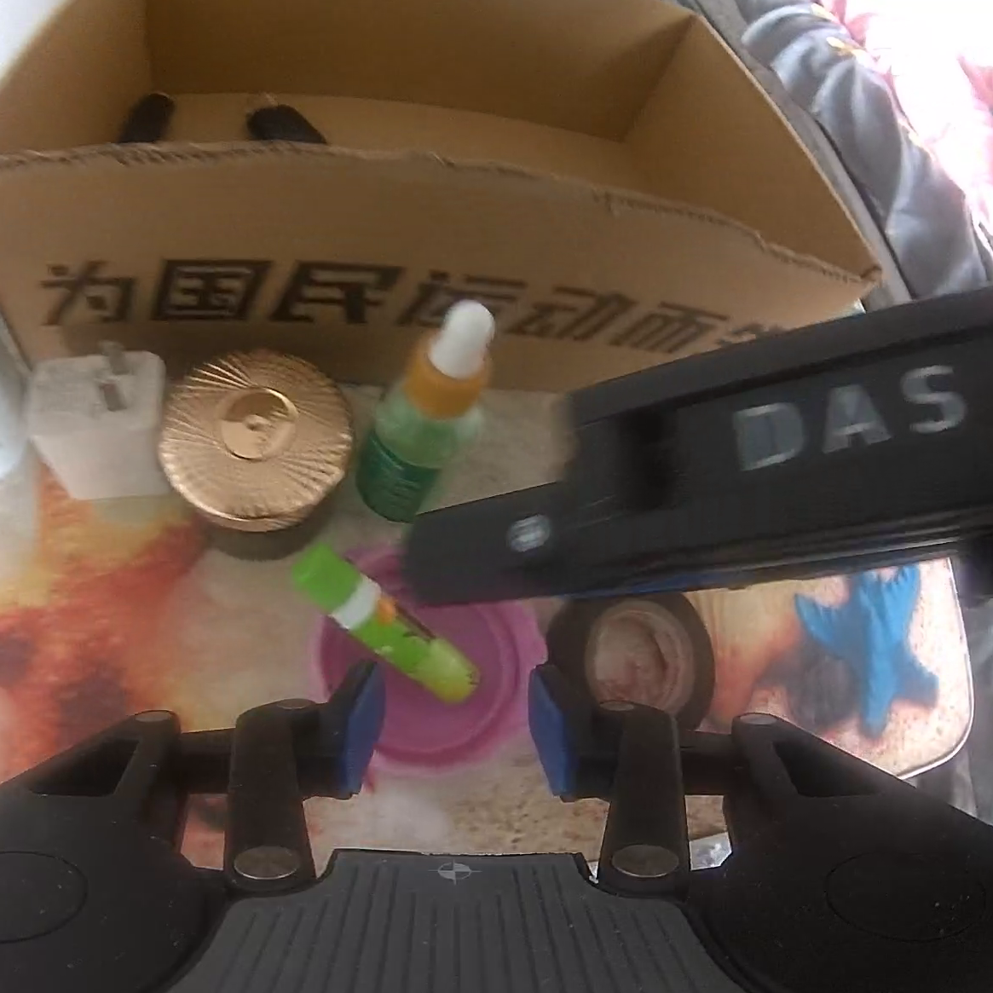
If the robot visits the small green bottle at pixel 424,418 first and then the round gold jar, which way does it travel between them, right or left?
Left
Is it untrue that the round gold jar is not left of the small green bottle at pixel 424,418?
Yes
